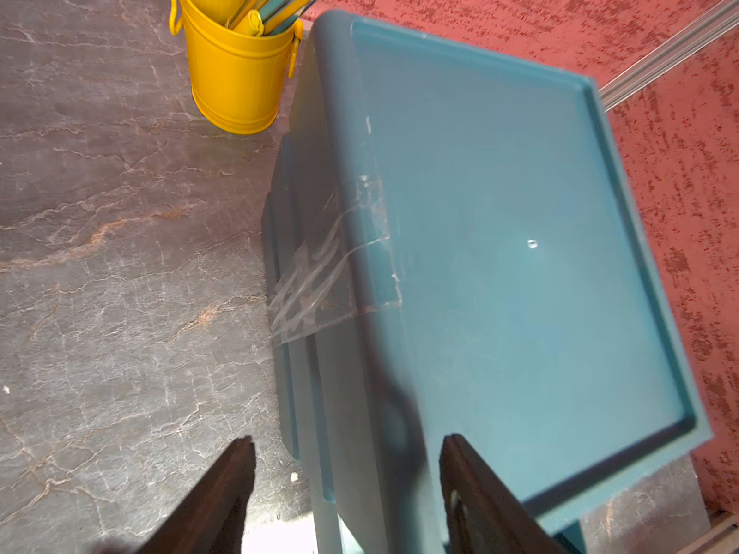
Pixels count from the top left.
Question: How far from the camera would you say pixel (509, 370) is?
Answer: 13.1 cm or so.

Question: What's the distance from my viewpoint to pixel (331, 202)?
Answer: Depth: 12.5 cm.

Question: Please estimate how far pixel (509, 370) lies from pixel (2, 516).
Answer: I get 34.5 cm.

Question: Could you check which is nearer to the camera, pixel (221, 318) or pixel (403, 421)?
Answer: Pixel (403, 421) is closer to the camera.

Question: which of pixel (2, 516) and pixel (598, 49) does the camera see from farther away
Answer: Pixel (598, 49), it's more distant.

